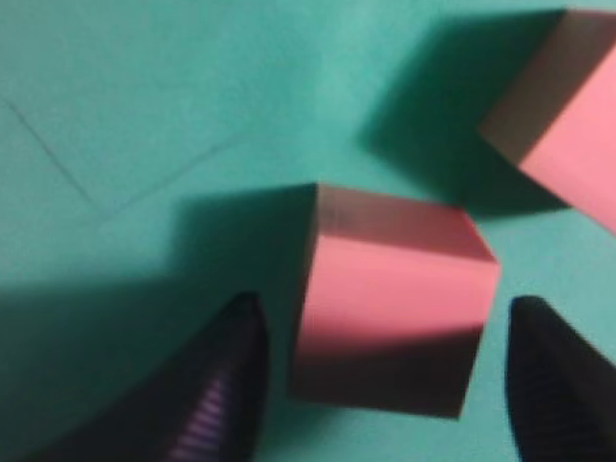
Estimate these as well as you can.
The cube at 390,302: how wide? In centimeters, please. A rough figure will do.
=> 3 centimeters.
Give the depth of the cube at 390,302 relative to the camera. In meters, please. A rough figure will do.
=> 0.10 meters.
